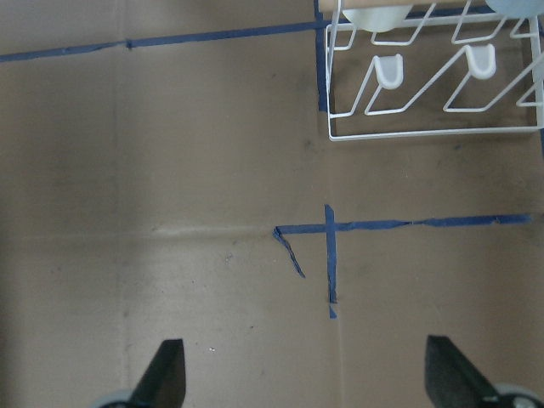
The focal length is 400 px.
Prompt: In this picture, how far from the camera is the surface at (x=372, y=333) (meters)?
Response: 0.437 m

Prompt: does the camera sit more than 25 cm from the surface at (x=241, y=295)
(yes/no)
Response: yes

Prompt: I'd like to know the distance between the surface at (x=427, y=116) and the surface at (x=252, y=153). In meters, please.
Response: 0.203 m

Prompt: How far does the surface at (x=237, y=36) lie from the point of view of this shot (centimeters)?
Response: 47.6 cm

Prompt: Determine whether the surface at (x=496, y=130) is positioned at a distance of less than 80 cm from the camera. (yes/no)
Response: yes

